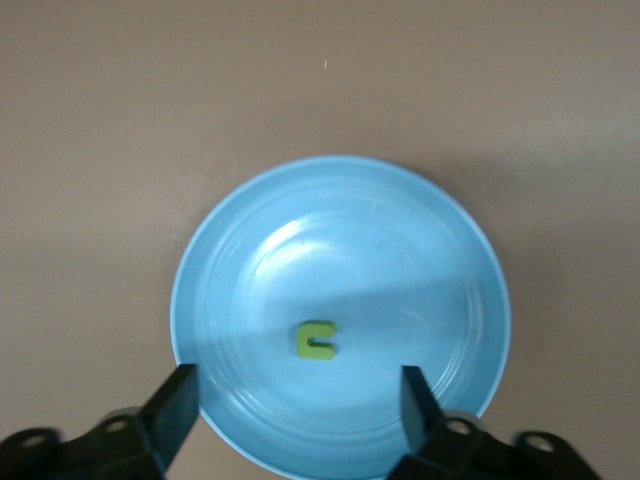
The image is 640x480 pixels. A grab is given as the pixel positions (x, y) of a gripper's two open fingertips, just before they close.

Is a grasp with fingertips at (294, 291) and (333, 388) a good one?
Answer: Yes

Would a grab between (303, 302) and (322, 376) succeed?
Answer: Yes

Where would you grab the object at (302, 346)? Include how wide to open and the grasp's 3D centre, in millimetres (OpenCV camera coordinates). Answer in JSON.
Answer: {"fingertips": [[279, 337], [352, 339]], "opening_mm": 46, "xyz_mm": [-5, 60, 247]}

